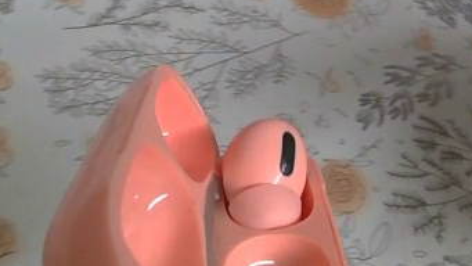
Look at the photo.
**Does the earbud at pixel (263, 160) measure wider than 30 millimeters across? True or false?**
false

